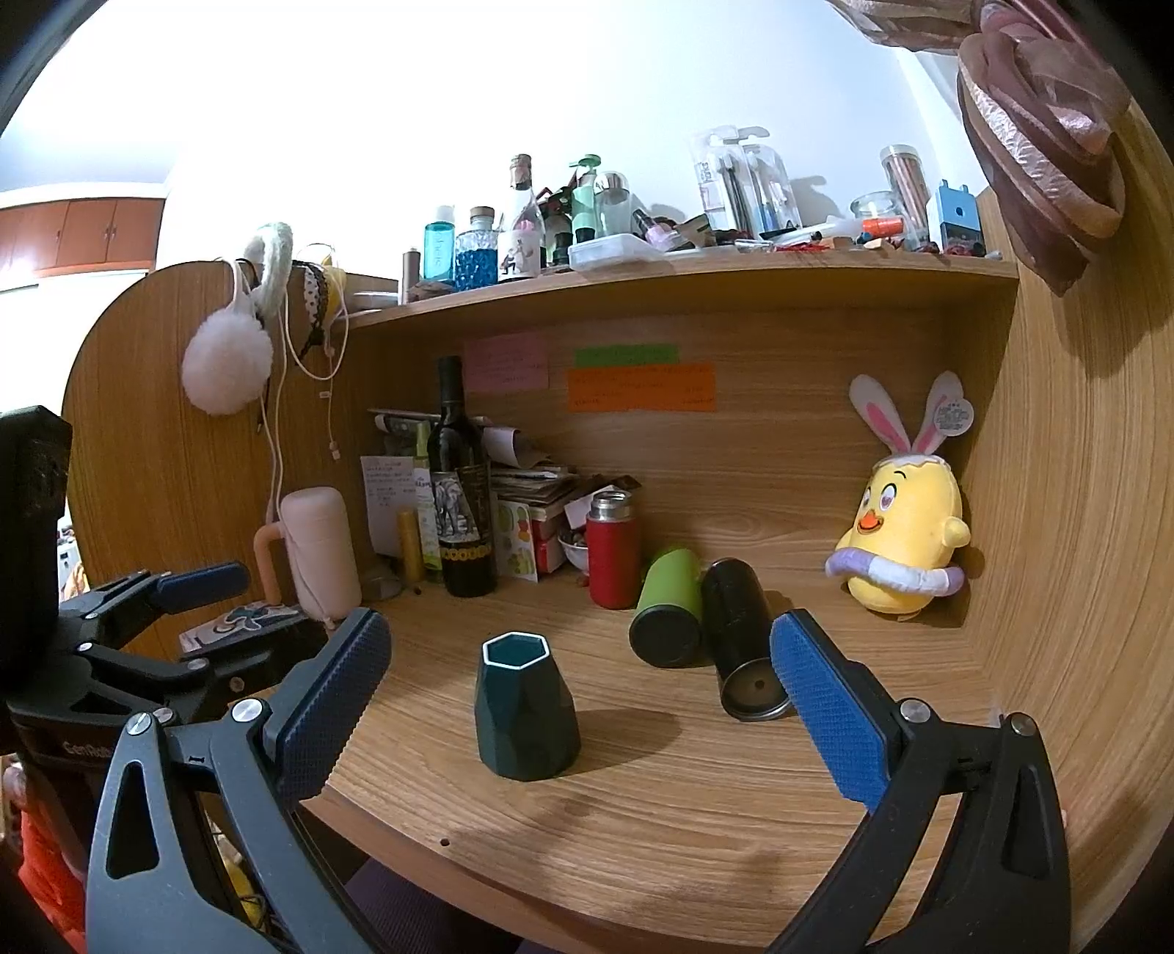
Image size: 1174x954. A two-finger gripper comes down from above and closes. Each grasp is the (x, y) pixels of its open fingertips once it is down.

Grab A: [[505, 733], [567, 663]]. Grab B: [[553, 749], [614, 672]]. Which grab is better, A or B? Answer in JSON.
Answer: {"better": "A", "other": "misses"}

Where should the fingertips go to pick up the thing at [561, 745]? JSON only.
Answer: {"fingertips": [[459, 701], [581, 686]]}

